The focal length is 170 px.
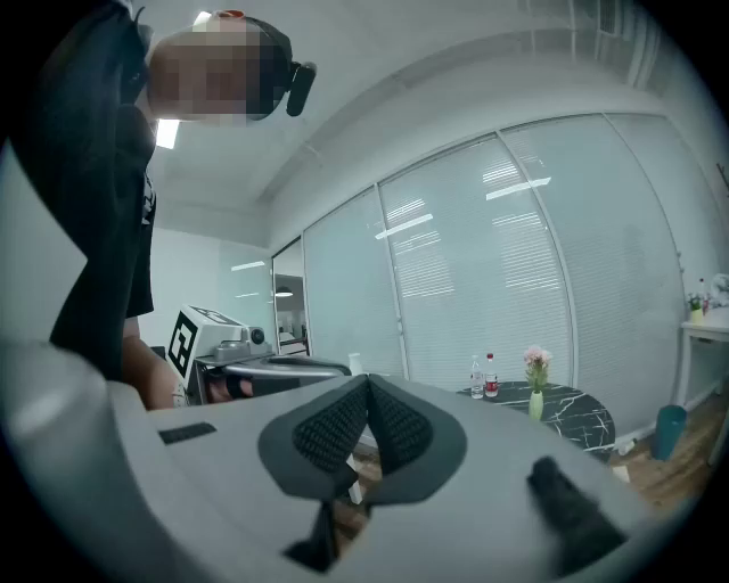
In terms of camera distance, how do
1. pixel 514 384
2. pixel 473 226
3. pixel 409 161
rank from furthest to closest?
pixel 409 161, pixel 473 226, pixel 514 384

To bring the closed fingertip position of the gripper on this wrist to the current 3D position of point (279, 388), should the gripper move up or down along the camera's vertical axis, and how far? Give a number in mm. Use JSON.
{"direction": "down", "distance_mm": 23}

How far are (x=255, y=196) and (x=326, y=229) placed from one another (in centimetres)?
188.3

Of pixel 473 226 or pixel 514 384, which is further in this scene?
pixel 473 226

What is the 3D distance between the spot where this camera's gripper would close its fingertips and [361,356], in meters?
1.425

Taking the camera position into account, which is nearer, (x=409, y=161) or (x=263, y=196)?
(x=409, y=161)

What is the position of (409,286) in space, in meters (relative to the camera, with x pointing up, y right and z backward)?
(0.022, 0.320, -1.243)

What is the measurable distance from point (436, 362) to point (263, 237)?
306.2 cm

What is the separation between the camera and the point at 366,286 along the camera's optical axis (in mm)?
1453

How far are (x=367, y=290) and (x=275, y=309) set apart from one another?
1.781m

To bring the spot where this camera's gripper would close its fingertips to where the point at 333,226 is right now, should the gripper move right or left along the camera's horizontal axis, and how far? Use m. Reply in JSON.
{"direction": "left", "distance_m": 0.343}

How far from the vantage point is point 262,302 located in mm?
2361

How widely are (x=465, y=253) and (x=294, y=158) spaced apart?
2.731 m

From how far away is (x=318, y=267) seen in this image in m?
1.833

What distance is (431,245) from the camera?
45.97 inches

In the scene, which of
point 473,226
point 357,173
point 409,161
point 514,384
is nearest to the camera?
point 514,384

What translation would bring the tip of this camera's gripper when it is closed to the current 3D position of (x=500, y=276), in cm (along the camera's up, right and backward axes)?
(13.5, 83.5, -79.3)

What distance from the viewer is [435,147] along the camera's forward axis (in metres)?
1.133

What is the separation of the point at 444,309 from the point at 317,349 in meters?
1.353

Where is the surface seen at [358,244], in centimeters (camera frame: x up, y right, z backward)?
(41.3, -7.1, -153.6)

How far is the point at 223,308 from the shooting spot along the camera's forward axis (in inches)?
76.30

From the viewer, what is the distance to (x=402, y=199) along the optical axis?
4.306ft

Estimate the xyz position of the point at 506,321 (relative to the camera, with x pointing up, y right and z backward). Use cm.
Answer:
(-19.6, 85.0, -86.4)

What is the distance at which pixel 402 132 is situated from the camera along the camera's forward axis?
1.320m

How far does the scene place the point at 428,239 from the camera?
1178 millimetres

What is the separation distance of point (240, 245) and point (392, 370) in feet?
8.853

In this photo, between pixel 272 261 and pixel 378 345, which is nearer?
pixel 378 345
